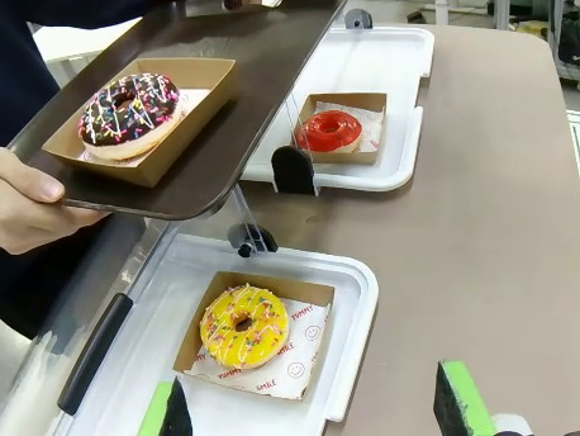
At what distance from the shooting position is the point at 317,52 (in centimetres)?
87.3

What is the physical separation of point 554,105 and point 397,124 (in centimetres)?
28.3

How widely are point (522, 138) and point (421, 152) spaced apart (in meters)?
0.16

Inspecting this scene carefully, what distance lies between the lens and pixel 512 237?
51.3 cm

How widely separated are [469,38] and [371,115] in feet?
1.15

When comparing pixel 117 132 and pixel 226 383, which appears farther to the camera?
pixel 226 383

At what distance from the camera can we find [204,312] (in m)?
0.49

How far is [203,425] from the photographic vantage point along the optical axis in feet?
1.40

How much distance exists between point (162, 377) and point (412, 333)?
0.28 meters

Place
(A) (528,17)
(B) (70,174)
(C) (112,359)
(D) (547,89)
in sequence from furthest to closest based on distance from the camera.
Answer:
(A) (528,17), (D) (547,89), (C) (112,359), (B) (70,174)

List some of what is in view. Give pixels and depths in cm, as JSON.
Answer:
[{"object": "yellow donut", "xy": [242, 323], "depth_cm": 47.4}]

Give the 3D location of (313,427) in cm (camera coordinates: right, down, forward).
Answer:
(2.1, 19.2, 39.1)

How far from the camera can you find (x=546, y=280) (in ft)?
1.52

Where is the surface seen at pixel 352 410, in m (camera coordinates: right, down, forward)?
(0.061, 0.186, 0.415)

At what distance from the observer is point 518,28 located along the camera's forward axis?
7.281 feet

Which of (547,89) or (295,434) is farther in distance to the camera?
(547,89)

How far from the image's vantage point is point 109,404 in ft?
1.51

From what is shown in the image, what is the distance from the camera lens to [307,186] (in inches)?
23.97
